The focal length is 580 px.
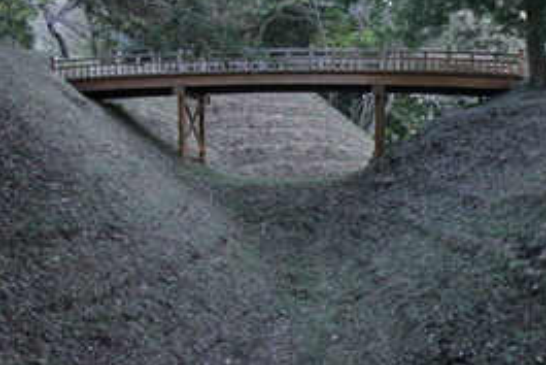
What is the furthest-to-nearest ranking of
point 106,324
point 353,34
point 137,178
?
point 353,34
point 137,178
point 106,324

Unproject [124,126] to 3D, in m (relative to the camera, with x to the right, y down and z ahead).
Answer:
(-5.13, -1.98, 21.16)

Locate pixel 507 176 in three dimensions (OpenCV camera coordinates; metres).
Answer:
(4.65, -0.12, 11.10)

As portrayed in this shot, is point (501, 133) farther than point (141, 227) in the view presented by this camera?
Yes

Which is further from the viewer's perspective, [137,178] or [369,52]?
[369,52]

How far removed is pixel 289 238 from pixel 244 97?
21518mm

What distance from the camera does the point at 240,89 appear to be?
2139 centimetres

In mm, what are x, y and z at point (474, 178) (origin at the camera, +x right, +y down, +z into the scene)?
(4425, -91, 12344)

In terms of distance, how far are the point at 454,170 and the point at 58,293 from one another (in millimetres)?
9946

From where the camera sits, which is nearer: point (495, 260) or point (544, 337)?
point (544, 337)

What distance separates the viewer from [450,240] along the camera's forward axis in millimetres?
9493

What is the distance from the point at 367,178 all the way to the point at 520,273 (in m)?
11.2

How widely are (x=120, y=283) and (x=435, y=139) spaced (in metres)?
11.9

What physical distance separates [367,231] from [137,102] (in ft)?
60.7

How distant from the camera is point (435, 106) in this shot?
124 feet

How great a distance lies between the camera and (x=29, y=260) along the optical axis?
713cm

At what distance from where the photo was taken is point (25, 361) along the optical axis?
18.1 ft

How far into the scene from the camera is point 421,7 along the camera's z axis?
1891 cm

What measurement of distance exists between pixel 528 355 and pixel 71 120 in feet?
39.8

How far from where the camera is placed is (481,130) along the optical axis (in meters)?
15.5

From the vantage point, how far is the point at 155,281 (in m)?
8.27

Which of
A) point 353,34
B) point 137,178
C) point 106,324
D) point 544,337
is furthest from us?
point 353,34

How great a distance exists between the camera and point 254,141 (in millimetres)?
28454
